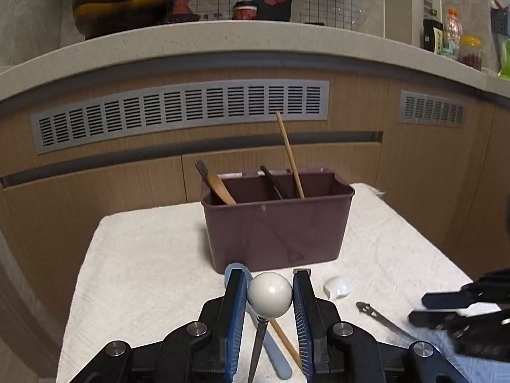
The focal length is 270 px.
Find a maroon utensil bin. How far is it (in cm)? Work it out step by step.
Position in the image: (263, 233)
Opposite edges: (206, 225), (348, 214)
Span in pixels = sqrt((348 - 206)^2 + (225 - 214)^2) = 142 px
Real span ≈ 17.7 cm
Depth = focal length * real span / span in pixels = 270 * 17.7 / 142 = 33.7 cm
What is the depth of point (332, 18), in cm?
90.5
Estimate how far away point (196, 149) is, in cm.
48.8
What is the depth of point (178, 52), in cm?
36.6
